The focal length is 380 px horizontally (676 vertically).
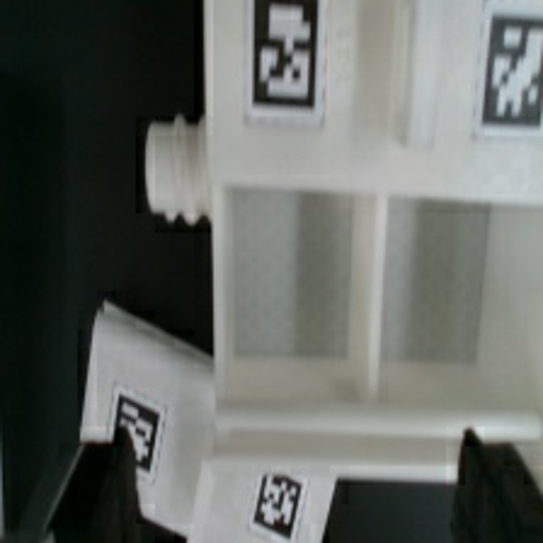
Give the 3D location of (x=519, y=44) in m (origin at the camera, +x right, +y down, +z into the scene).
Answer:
(0.083, -0.043, 0.130)

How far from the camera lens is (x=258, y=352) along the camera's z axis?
19.3 cm

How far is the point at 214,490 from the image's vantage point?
0.645 ft

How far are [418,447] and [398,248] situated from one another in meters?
0.060

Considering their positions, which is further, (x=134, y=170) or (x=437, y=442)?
(x=134, y=170)

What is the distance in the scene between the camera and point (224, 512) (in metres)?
0.199

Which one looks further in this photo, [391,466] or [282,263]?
[282,263]

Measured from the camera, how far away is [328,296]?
19.2 centimetres

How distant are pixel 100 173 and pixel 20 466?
0.103m

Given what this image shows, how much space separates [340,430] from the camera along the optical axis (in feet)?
0.475

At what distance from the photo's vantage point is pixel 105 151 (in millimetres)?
181

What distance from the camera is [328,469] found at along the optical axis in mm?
138

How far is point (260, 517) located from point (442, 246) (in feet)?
0.391

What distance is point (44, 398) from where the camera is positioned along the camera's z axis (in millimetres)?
200

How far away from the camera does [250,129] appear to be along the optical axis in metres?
0.129

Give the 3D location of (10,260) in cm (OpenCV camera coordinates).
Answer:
(-13.0, -0.2, 18.9)

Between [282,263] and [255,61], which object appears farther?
[282,263]

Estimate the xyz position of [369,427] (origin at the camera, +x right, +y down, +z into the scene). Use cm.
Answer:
(3.6, 3.4, 14.5)

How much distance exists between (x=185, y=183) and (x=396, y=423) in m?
0.096
